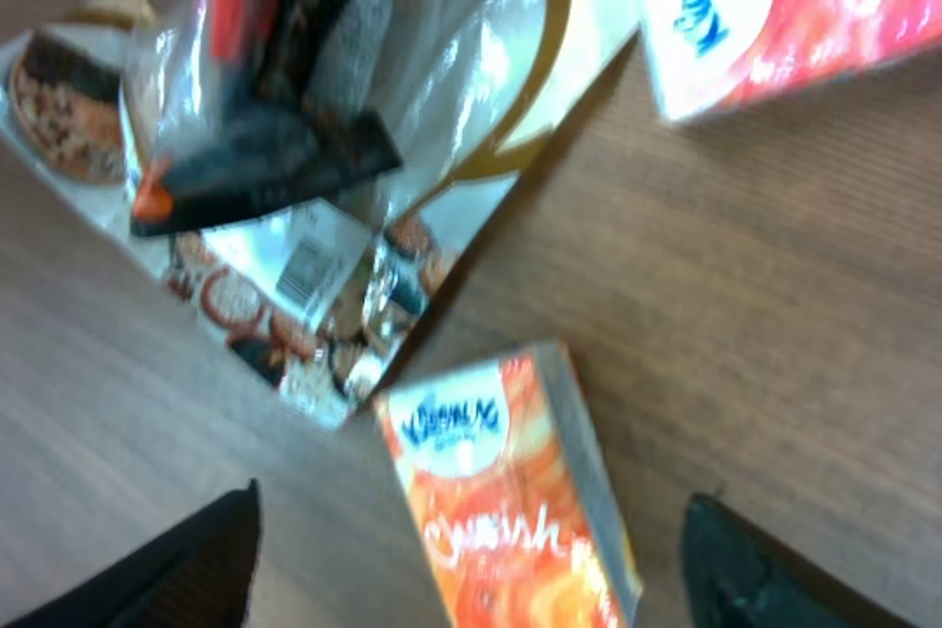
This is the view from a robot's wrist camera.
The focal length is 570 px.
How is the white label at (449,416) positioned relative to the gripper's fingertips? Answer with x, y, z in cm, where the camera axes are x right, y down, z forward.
(-0.5, -0.9, 4.9)
